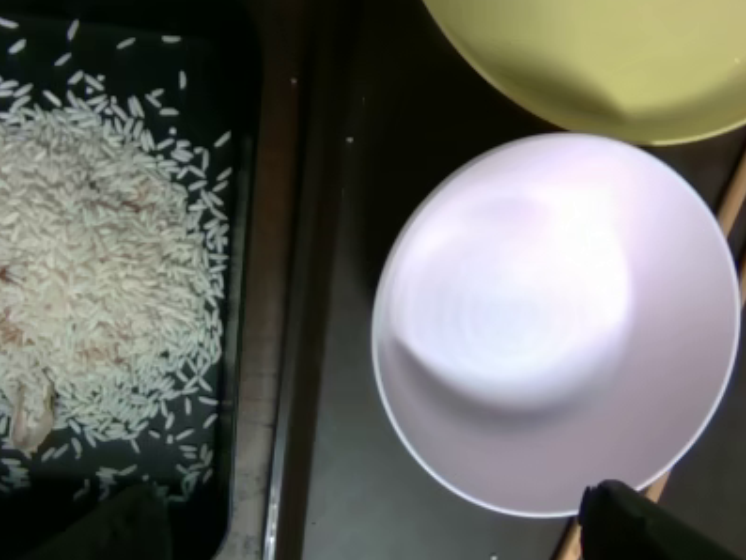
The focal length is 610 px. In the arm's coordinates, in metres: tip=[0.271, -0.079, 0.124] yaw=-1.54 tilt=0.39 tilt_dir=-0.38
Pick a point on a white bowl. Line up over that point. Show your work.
White bowl: at (557, 326)
Where the gripper would land: (311, 354)
Error right in the image ~ 0.093 m
Error up in the image ~ 0.010 m
Image right, in the arm's axes = (cos(yaw), sin(yaw)) = (cos(-1.54), sin(-1.54)) = (0.031, -1.000)
Image up, in the arm's axes = (-sin(yaw), cos(yaw)) = (1.000, 0.031)
Move = error right * image right + error up * image up = 0.093 * (0.031, -1.000) + 0.010 * (1.000, 0.031) = (0.013, -0.093) m
Goal = tip + move = (0.271, -0.079) + (0.013, -0.093) = (0.284, -0.172) m
Distance to move = sqrt(0.013**2 + (-0.093)**2) = 0.094 m
Lined up before moving (within 0.02 m)? 0.094 >= 0.02, so no
